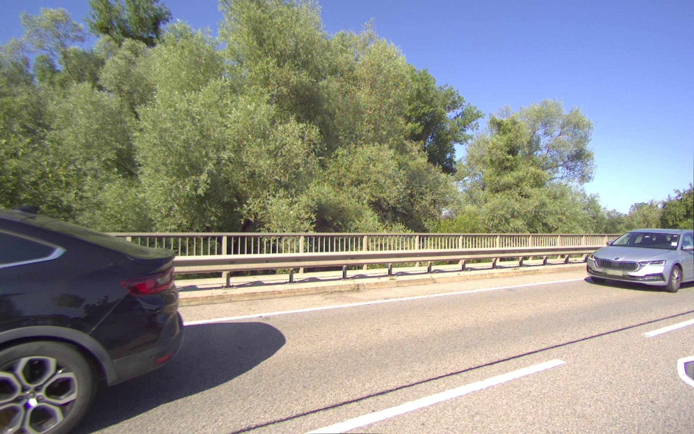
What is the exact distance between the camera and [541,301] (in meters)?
7.12

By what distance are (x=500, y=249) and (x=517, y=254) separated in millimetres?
850

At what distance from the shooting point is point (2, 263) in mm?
2418

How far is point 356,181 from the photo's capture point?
60.2 feet

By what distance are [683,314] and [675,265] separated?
3.23m

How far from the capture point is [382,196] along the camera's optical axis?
17.1 metres

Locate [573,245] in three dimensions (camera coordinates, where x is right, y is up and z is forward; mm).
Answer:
(8092, -875, 12848)

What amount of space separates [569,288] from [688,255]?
329 cm

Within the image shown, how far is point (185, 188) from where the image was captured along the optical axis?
10.5 metres

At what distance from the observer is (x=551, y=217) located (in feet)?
88.7

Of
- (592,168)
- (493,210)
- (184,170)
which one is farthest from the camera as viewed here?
(592,168)

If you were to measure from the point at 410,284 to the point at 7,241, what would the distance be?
7408mm

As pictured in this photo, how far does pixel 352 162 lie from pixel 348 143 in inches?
79.7

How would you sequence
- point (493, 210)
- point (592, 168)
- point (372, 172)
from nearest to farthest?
point (372, 172)
point (493, 210)
point (592, 168)

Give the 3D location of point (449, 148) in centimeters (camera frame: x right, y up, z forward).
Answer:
(1895, 1289, 6750)

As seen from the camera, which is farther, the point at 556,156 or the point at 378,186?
the point at 556,156

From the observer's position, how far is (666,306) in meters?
6.91

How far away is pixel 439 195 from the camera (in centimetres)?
2405

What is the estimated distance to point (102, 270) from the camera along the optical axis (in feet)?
8.49

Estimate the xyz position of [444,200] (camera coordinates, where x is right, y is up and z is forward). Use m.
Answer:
(6.46, 1.25, 24.32)

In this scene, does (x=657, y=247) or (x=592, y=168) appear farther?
(x=592, y=168)

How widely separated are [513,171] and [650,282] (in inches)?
817

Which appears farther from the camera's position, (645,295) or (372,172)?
(372,172)
